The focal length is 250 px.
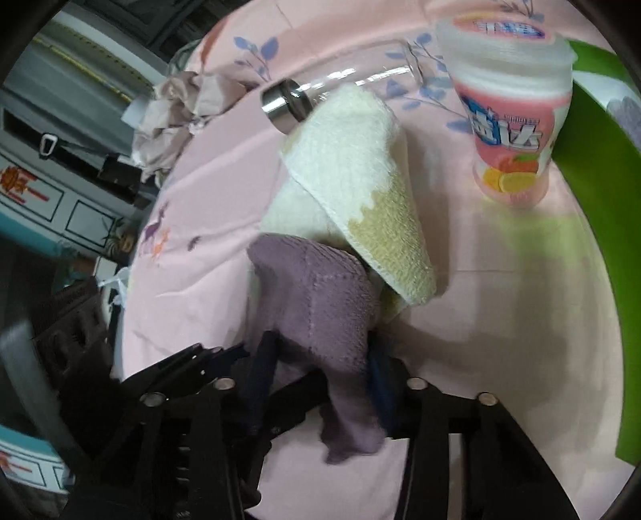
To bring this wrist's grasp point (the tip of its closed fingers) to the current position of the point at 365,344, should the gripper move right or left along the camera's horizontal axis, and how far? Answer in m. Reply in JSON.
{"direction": "right", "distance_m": 0.018}

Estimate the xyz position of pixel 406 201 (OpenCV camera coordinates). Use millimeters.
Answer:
(37, -31, 96)

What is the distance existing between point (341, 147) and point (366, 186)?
0.081ft

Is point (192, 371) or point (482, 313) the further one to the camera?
point (192, 371)

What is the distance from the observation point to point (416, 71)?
7.08 inches

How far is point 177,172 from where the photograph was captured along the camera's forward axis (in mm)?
437

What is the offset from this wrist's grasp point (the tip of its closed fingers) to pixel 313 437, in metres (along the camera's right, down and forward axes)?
(-0.004, 0.067, 0.002)

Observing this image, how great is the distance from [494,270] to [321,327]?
10.0 centimetres

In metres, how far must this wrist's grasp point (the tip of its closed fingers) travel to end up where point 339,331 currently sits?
0.036

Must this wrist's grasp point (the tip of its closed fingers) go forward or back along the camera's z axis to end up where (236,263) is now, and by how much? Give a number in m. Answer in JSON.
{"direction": "forward", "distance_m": 0.097}

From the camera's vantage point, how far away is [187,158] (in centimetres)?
43.6

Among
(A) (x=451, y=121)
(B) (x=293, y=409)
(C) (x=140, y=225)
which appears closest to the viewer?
(B) (x=293, y=409)

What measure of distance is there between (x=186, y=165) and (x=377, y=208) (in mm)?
478

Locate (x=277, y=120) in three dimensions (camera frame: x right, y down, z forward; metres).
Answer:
(-0.044, -0.165, 0.226)

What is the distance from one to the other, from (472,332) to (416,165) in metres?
0.122

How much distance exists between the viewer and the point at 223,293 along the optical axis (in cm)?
22.3

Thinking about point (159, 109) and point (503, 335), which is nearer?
point (503, 335)

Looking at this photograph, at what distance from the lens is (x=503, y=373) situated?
0.091 meters

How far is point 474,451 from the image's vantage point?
0.145 feet

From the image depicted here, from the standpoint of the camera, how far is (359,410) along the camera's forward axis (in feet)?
0.296

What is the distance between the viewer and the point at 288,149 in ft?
0.475

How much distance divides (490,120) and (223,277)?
240mm

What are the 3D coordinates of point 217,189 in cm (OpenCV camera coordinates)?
(-13.7, -11.5, 30.3)

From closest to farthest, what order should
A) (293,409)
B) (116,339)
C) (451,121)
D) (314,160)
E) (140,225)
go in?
(293,409) → (314,160) → (451,121) → (116,339) → (140,225)

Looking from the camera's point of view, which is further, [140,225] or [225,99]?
[140,225]

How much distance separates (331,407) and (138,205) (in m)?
2.652

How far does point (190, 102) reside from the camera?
1.379ft
